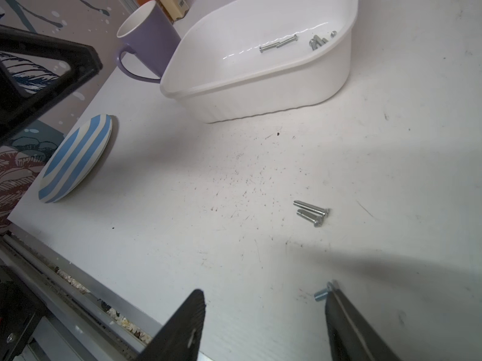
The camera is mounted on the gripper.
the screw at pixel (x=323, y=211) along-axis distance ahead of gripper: 0.087 m.
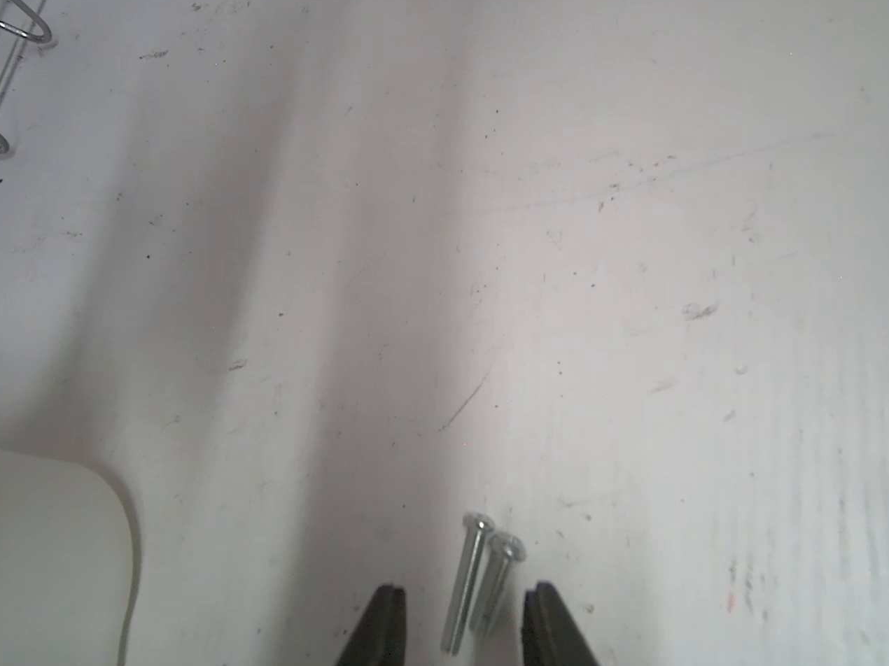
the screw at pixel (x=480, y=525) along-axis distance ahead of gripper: 0.030 m.
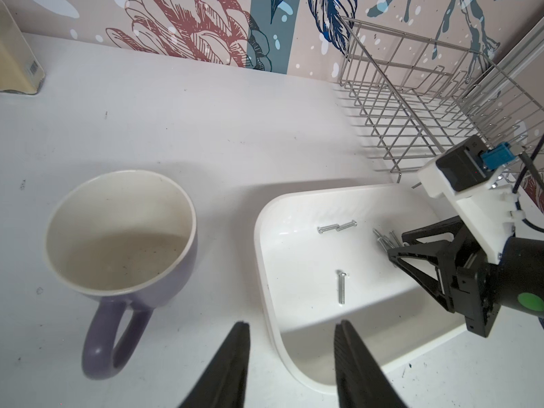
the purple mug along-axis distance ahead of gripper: 0.105 m.
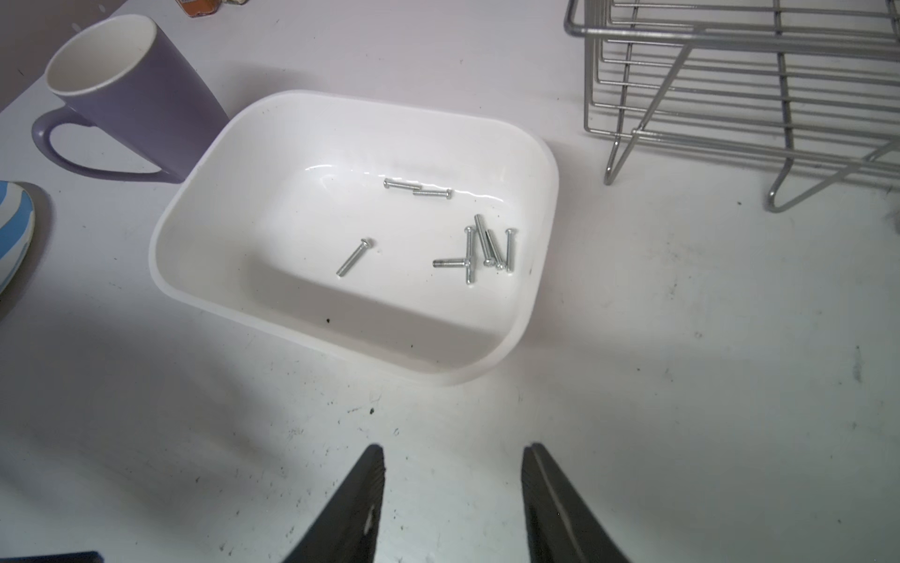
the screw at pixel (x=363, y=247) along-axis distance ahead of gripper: 0.173 m.
